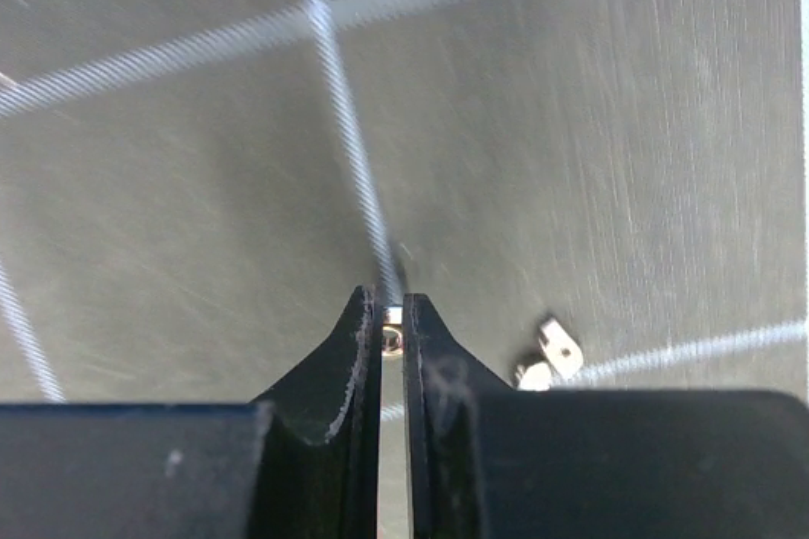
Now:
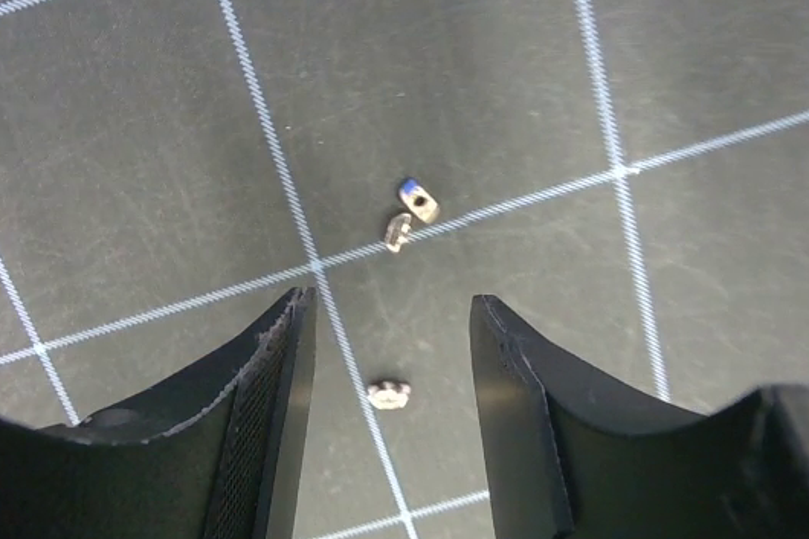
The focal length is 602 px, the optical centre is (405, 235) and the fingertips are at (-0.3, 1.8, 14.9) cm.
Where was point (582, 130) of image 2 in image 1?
[778, 272]
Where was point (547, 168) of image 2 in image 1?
[724, 311]
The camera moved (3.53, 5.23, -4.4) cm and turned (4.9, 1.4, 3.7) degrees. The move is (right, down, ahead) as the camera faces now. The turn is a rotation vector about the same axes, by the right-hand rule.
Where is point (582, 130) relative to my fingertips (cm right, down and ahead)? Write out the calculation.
In image 1: (778, 272)
Lens distortion: small
Without the rotation = (778, 272) rotated by (-4.9, -1.4, -3.7) degrees = (764, 299)
Disparity in x = 764 - 582 = 182 px
Pixels from centre = 764 - 405 = 359 px
Depth = (focal length * move right - pixels from centre * move ahead) / disparity = (602 * 3.53 - 359 * (-4.4)) / 182 = (2125.06 - (-1579.6)) / 182 = 3704.66 / 182 = 20.4 cm
Right of the camera = (x - centre x) * depth / focal length = (582 - 405) * 20.4 / 602 = 6.0 cm
Down from the camera = (y - centre y) * depth / focal length = (130 - 235) * 20.4 / 602 = -3.6 cm
From the fingertips = (right, down, depth) - fingertips = (6.0, -3.6, 20.4) - (-0.3, 1.8, 14.9) = (6.3, -5.4, 5.5) cm
Between the fingers? no
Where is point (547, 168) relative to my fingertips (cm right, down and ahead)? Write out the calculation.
In image 1: (724, 311)
Lens distortion: small
Without the rotation = (724, 311) rotated by (-4.9, -1.4, -3.7) degrees = (715, 342)
Disparity in y = 342 - 168 = 174 px
Pixels from centre = 342 - 235 = 107 px
Depth = (focal length * move down - pixels from centre * move ahead) / disparity = (602 * 5.23 - 107 * (-4.4)) / 174 = (3148.46 - (-470.8)) / 174 = 3619.26 / 174 = 20.8 cm
Right of the camera = (x - centre x) * depth / focal length = (547 - 405) * 20.8 / 602 = 4.9 cm
Down from the camera = (y - centre y) * depth / focal length = (168 - 235) * 20.8 / 602 = -2.3 cm
From the fingertips = (right, down, depth) - fingertips = (4.9, -2.3, 20.8) - (-0.3, 1.8, 14.9) = (5.2, -4.1, 5.9) cm
Between the fingers? no
